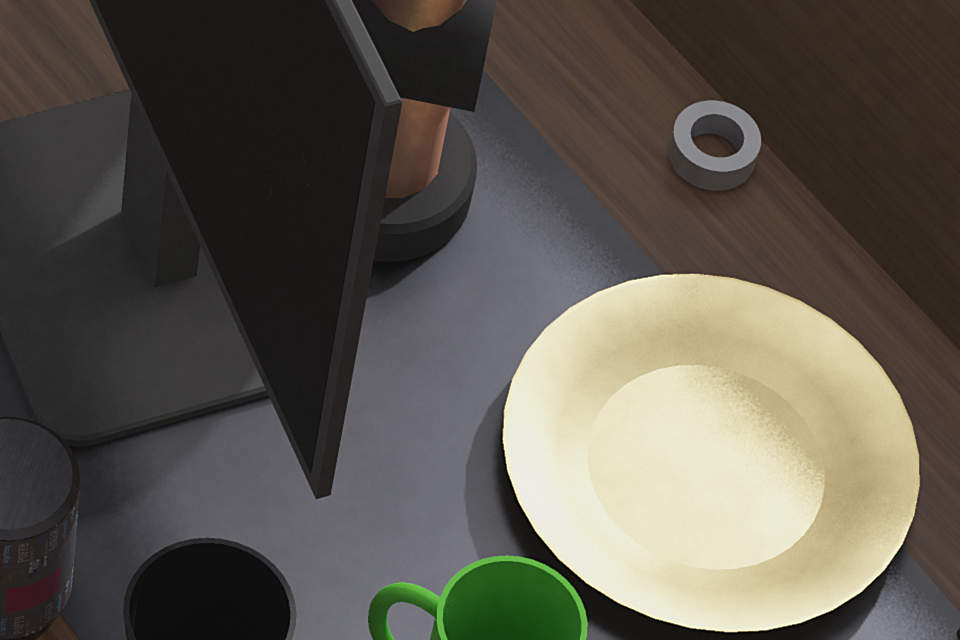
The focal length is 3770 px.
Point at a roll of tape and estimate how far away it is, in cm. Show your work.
Pixel: (707, 165)
Opposite edges: (672, 133), (756, 157)
Size in the image = sqrt((756 - 672)^2 + (157 - 133)^2) = 87 px
True size ≈ 5.1 cm
Distance = focal length * true size / size in the image = 3770 * 5.1 / 87 = 221.0 cm
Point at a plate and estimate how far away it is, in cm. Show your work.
Pixel: (711, 452)
Opposite edges: (518, 369), (905, 535)
Size in the image = sqrt((905 - 518)^2 + (535 - 369)^2) = 421 px
True size ≈ 23.2 cm
Distance = focal length * true size / size in the image = 3770 * 23.2 / 421 = 207.8 cm
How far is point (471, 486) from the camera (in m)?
2.074
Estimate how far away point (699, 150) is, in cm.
220.3
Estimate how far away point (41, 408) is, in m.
2.055
